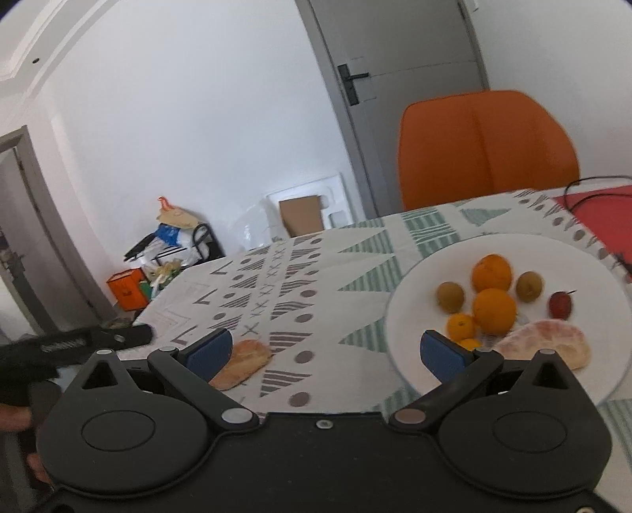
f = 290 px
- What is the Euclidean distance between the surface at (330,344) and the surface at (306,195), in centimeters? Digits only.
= 148.5
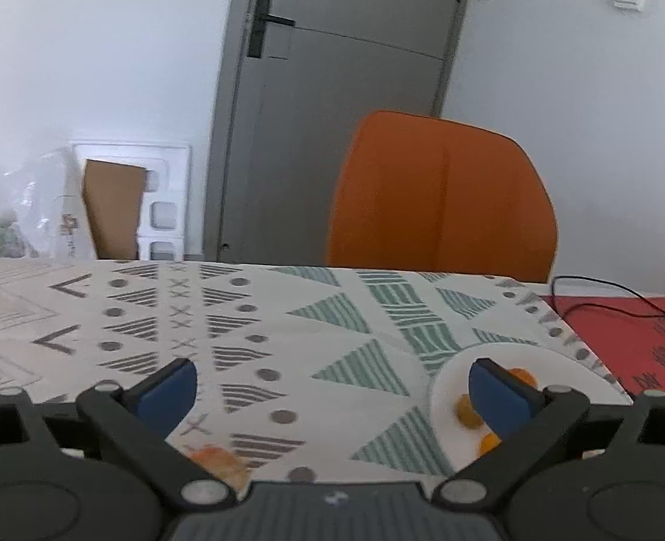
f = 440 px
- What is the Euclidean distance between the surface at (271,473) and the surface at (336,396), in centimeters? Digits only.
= 8.8
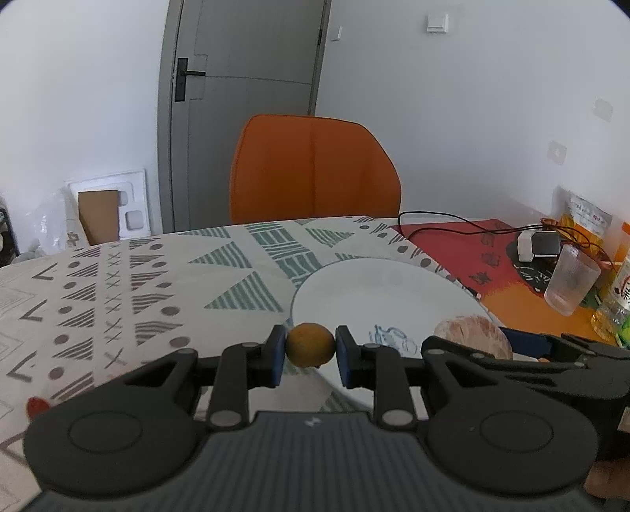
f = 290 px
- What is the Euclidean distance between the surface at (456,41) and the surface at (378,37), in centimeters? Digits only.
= 43.9
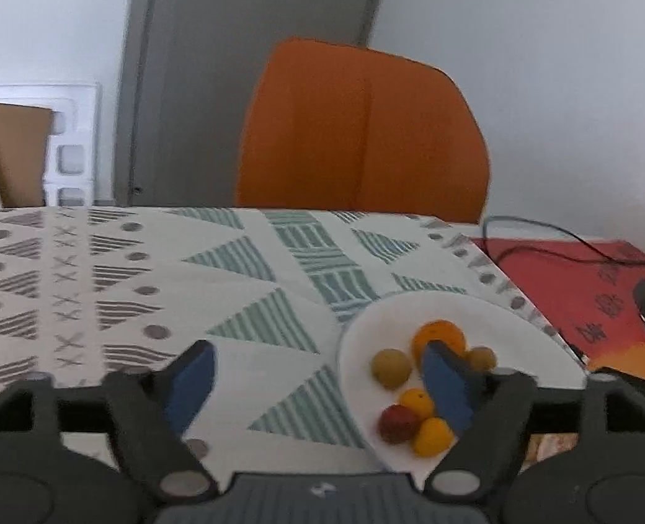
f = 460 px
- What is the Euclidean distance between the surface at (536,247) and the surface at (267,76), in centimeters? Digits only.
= 45.4
